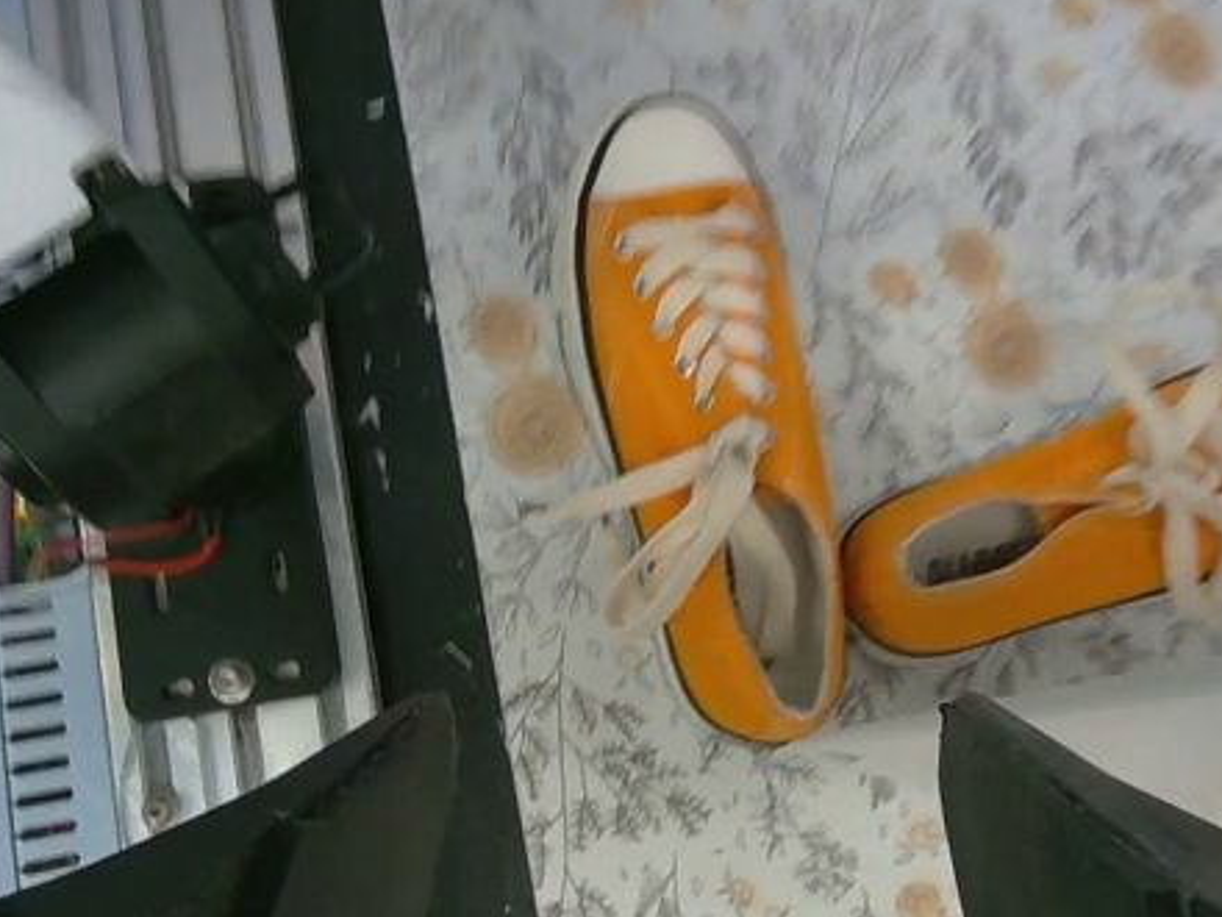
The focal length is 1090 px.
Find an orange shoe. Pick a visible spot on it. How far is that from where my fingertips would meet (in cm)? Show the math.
Where the fingertips would meet: pixel (693, 713), depth: about 14.9 cm
Orange shoe: pixel (667, 257), depth: about 39.1 cm
Forward = object depth - fingertip depth = 39.1 - 14.9 = 24.2 cm
Right of the fingertips: about -1.0 cm
Down from the fingertips: about -13.3 cm
Total distance = sqrt(forward^2 + right^2 + down^2) = sqrt(24.2^2 + (-1.0)^2 + (-13.3)^2) = 27.6 cm
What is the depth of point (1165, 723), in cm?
43.9
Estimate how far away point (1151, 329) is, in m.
0.474
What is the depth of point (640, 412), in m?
0.383
